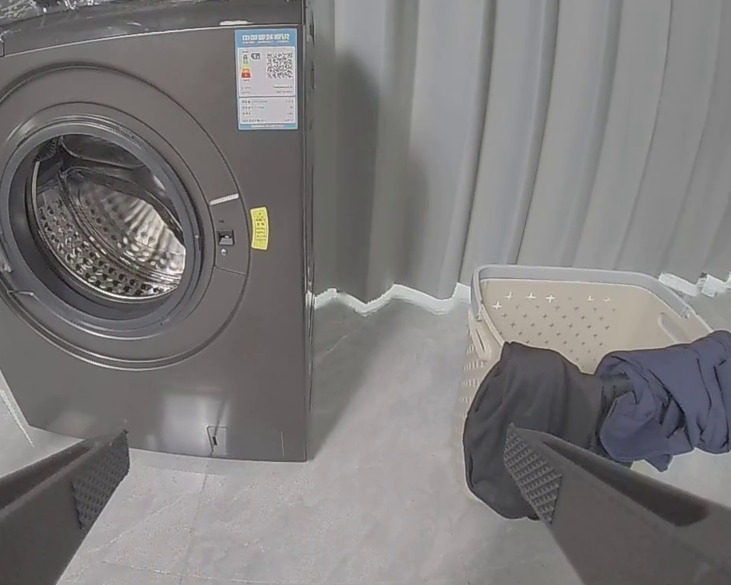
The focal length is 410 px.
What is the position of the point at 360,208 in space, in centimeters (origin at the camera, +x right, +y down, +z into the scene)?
(-1.1, -22.4, 107.2)

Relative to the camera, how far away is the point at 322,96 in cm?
92.5

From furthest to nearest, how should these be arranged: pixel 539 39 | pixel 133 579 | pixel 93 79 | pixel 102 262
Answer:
pixel 539 39 → pixel 102 262 → pixel 133 579 → pixel 93 79

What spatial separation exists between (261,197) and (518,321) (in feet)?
1.774

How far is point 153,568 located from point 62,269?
1.668 ft

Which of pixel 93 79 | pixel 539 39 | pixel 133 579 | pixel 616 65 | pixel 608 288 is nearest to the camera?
pixel 93 79

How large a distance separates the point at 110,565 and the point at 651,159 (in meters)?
1.720

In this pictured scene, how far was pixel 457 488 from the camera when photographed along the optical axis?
723 millimetres

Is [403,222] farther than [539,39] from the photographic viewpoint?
Yes

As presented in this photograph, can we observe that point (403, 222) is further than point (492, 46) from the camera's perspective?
Yes

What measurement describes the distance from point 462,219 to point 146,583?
3.548ft

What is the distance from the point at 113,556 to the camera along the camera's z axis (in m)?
0.526

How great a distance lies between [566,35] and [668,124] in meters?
0.482

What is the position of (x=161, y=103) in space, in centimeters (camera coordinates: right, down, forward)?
(-23.1, -21.3, 39.2)

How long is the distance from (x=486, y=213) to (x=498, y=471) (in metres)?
0.813

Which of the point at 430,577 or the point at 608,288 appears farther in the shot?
the point at 608,288

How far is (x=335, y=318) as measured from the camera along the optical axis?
1.165 metres

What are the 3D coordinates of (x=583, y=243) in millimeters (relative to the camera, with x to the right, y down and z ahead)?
(722, -144, 1270)

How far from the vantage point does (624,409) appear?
48.1 cm

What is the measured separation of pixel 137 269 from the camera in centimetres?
71.8

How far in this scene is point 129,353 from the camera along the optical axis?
0.569 meters

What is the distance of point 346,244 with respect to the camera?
114.8 cm

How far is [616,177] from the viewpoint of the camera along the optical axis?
1135 mm
